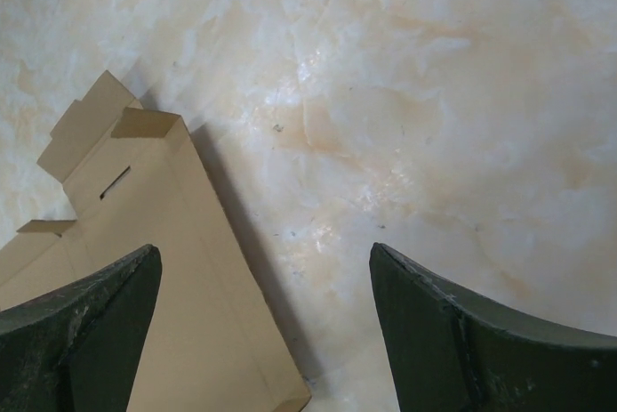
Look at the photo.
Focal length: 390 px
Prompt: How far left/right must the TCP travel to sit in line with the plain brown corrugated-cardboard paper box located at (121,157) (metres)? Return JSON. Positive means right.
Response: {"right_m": -0.118}

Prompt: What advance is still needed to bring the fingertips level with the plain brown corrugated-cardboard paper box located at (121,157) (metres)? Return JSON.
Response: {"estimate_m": 0.143}

